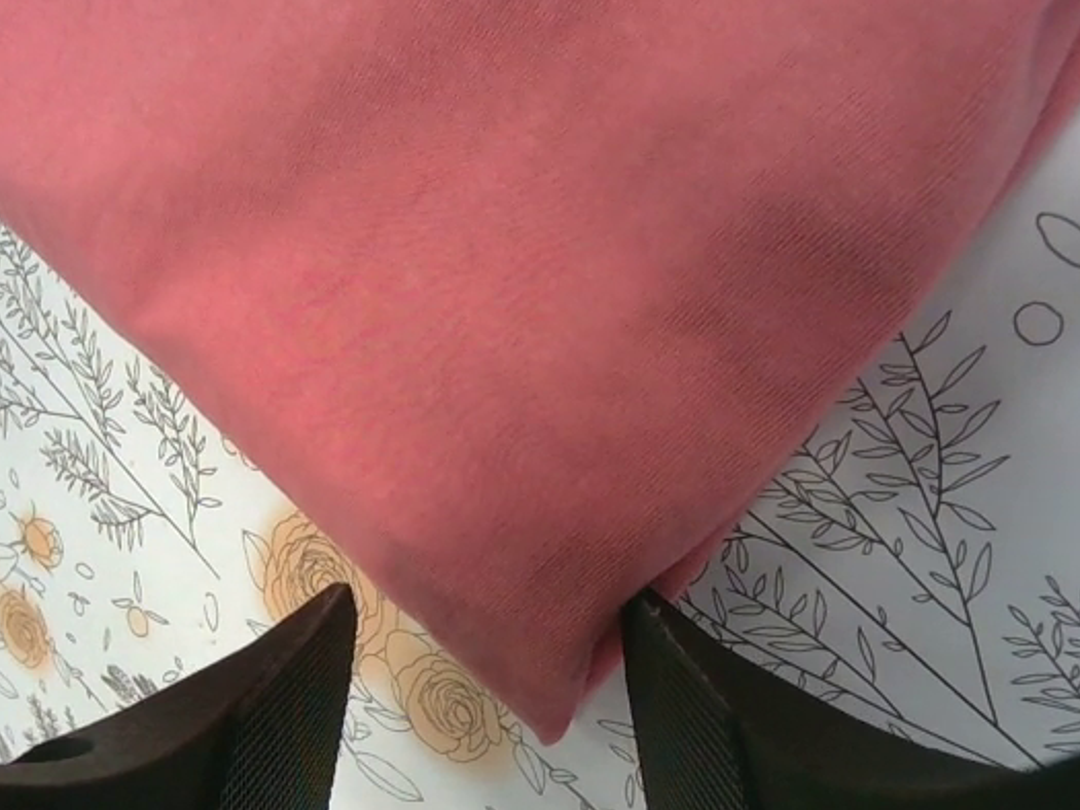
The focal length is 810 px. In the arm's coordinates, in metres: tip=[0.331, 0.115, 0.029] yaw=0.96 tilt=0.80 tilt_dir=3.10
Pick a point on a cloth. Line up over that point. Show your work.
Cloth: pixel (519, 274)
Where the gripper would land: (486, 602)
Error right in the picture ≈ 0.009 m
Error up in the picture ≈ 0.058 m
Picture right, in the arm's axes = (cos(yaw), sin(yaw)) = (cos(0.96), sin(0.96)) = (0.574, 0.819)
Picture up, in the arm's axes = (-sin(yaw), cos(yaw)) = (-0.819, 0.574)
Move = error right × picture right + error up × picture up = 0.009 × (0.574, 0.819) + 0.058 × (-0.819, 0.574) = (-0.042, 0.041) m
Goal = tip + move = (0.331, 0.115) + (-0.042, 0.041) = (0.289, 0.156) m
Length of the move = √((-0.042)² + 0.041²) = 0.059 m
Lined up to begin with (within 0.02 m)? 0.059 ≥ 0.02, so no
